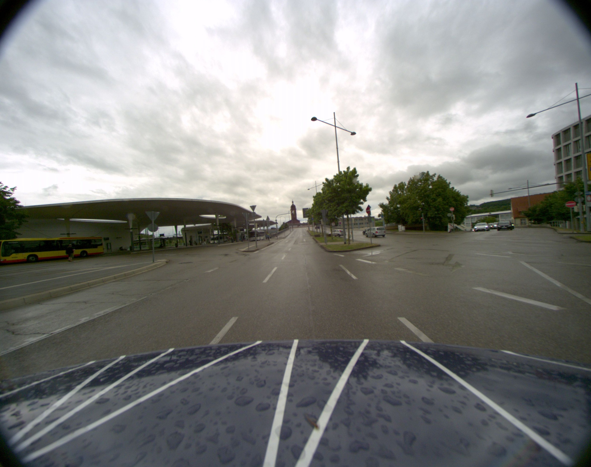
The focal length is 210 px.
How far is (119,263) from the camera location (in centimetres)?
1674

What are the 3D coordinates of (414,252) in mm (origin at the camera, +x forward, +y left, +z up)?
(12794, -7268, -1048)

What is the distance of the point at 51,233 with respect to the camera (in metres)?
40.0

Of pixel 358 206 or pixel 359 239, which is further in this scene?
pixel 359 239

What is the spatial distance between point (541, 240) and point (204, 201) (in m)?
38.3

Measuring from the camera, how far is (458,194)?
42.7 m

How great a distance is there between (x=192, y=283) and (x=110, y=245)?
61.5 metres

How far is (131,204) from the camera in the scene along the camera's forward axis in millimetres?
29585

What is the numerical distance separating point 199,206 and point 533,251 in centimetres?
3778

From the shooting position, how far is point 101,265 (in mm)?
16527

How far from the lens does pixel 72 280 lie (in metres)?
8.90

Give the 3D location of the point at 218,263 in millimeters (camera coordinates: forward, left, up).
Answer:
(13142, 4962, -1742)

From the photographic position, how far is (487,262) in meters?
8.70

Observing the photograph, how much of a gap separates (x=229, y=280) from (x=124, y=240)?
65.4m

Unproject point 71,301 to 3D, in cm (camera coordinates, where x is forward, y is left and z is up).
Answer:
(610, 663, -193)

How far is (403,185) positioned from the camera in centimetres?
4757

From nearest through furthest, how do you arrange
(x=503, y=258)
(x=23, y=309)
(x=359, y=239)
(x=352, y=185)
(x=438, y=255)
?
1. (x=23, y=309)
2. (x=503, y=258)
3. (x=438, y=255)
4. (x=352, y=185)
5. (x=359, y=239)

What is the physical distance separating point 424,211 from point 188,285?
43908 millimetres

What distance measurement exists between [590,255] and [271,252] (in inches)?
690

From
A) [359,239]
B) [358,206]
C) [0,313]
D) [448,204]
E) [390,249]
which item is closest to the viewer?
[0,313]

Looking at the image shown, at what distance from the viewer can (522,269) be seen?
7.18 m

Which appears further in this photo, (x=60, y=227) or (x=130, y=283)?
(x=60, y=227)

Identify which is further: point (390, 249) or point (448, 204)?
point (448, 204)
